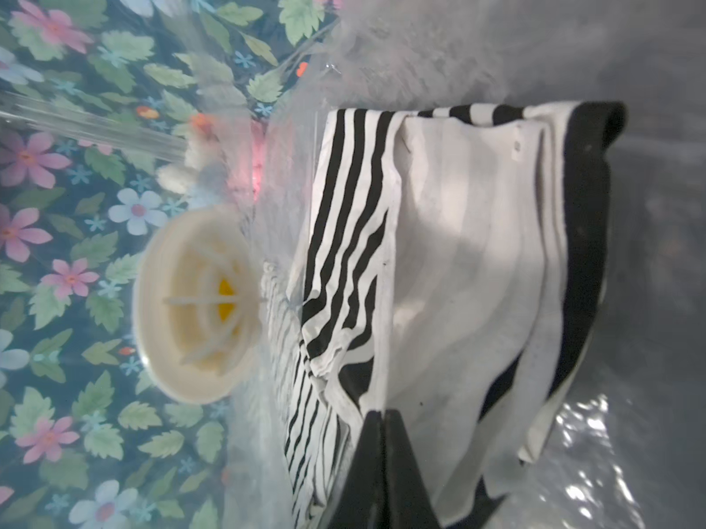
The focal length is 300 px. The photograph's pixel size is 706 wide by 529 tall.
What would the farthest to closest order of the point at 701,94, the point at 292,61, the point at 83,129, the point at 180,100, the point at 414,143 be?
the point at 83,129
the point at 180,100
the point at 292,61
the point at 414,143
the point at 701,94

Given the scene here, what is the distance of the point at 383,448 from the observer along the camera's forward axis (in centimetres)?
7.8

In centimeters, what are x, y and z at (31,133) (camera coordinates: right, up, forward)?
(-55.8, 21.4, 55.5)

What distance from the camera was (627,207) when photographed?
9.5cm

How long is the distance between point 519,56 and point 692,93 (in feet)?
0.232

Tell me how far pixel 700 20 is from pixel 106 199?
78.0cm

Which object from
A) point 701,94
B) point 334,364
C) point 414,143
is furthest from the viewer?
point 334,364

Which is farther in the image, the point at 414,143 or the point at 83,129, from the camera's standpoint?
the point at 83,129

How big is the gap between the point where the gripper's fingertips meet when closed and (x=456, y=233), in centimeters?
7.8

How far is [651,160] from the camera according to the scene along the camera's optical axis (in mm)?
91

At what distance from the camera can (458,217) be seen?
0.126 meters

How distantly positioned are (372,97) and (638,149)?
189 mm

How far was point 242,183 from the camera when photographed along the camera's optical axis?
515 mm

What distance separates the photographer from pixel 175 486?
0.620 metres

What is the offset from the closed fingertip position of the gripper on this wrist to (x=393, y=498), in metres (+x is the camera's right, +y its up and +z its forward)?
(0.001, 0.006, -0.038)

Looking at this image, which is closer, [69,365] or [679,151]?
[679,151]

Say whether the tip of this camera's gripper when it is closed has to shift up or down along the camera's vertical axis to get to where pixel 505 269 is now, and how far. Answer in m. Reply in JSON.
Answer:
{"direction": "up", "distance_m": 0.047}

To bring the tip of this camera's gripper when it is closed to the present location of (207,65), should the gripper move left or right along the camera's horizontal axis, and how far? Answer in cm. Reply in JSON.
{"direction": "left", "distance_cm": 20.7}

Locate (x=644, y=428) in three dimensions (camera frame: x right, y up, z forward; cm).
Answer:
(9.2, -4.9, 8.8)

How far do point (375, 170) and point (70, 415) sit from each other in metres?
0.690

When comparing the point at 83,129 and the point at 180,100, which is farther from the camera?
the point at 83,129

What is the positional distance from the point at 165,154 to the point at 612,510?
78.6 cm

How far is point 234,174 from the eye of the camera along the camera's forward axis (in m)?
0.530

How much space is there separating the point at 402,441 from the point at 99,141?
76.2 centimetres

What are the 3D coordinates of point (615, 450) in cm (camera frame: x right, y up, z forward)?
(8.8, -5.8, 9.4)

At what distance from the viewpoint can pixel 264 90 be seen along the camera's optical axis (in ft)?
1.502

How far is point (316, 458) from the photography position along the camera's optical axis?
262 millimetres
